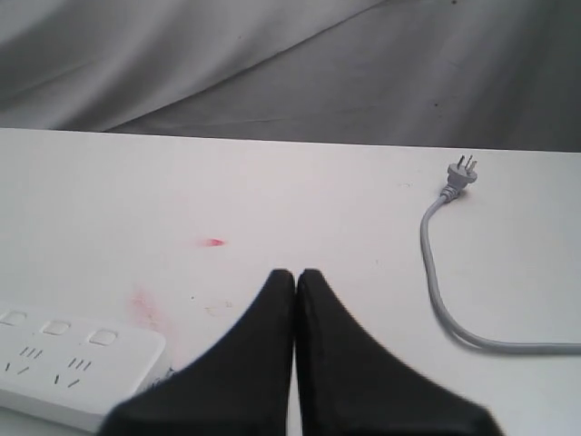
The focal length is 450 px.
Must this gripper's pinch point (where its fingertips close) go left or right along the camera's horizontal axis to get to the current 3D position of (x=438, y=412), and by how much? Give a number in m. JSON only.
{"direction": "right", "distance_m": 0.016}

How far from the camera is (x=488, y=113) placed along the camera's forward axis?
117.7 cm

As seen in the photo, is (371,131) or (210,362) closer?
(210,362)

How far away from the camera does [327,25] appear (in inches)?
45.05

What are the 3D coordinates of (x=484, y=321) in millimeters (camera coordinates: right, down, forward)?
(161, 101, 373)

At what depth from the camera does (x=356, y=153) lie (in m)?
0.678

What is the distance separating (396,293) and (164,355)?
0.672 ft

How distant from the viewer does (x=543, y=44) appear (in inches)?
42.43

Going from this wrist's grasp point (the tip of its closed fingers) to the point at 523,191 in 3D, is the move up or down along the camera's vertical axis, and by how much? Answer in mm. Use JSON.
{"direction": "up", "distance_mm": 44}

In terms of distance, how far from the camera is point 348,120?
126.6 cm

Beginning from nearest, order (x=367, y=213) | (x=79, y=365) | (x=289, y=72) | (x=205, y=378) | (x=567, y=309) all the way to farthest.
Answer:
(x=205, y=378) < (x=79, y=365) < (x=567, y=309) < (x=367, y=213) < (x=289, y=72)

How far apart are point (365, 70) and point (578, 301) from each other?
907mm

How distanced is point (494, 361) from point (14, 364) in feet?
1.127

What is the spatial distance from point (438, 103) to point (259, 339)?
1.218 metres

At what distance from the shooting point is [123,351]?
1.044 ft

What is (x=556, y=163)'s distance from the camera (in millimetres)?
620

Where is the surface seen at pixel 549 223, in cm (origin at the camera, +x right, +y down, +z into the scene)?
(28.4, 2.7, 49.4)

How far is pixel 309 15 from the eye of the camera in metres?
1.138

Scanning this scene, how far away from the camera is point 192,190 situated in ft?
1.951

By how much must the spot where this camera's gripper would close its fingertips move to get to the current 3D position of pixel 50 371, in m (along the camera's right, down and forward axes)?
(-0.163, 0.082, 0.185)

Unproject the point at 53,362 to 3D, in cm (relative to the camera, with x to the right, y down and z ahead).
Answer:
(-16.3, 11.3, 31.1)

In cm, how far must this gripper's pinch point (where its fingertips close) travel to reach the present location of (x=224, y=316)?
28.1

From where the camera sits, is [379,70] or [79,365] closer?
[79,365]

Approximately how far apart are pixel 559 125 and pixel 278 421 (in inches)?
51.51

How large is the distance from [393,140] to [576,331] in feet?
3.133

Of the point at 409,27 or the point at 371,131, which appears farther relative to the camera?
the point at 371,131

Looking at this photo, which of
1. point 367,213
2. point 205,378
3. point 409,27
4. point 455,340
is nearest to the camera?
point 205,378
